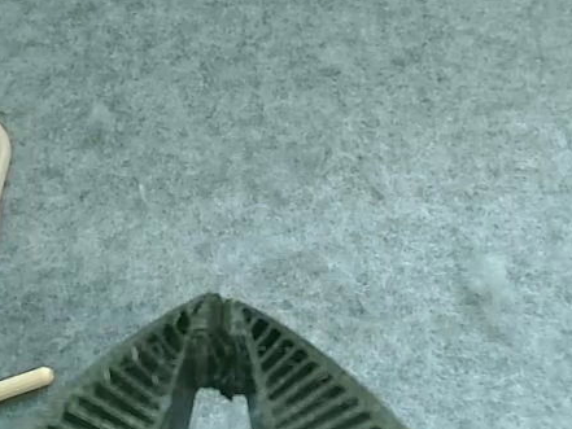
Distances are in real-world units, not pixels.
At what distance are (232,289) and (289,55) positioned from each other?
0.100 metres

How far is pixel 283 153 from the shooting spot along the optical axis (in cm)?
21.7

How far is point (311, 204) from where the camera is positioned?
0.685ft

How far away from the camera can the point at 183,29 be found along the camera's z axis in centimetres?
23.9

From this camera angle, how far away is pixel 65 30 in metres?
0.237

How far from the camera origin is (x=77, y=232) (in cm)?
20.2

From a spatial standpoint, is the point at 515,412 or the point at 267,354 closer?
the point at 267,354

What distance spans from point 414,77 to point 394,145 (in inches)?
1.31

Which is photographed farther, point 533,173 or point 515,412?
point 533,173

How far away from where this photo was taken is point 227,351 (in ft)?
0.373

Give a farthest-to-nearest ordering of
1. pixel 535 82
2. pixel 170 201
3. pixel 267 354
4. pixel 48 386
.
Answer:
pixel 535 82, pixel 170 201, pixel 48 386, pixel 267 354

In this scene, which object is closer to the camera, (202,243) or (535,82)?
(202,243)

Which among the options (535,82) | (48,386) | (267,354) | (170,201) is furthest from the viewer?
(535,82)

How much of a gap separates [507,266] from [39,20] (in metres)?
0.207

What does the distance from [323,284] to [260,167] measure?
1.94 inches

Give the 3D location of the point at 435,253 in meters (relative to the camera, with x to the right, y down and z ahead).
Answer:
(0.051, 0.013, 0.203)

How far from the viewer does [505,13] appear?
0.248 m

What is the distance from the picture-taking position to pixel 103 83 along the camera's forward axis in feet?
0.746

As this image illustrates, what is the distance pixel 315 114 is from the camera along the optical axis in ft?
0.737

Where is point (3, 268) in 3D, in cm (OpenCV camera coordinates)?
(-9.6, 1.9, 19.6)

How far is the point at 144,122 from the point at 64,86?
0.122 feet

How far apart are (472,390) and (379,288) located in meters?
0.041

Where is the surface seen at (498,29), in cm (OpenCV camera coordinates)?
(8.7, -7.6, 24.4)
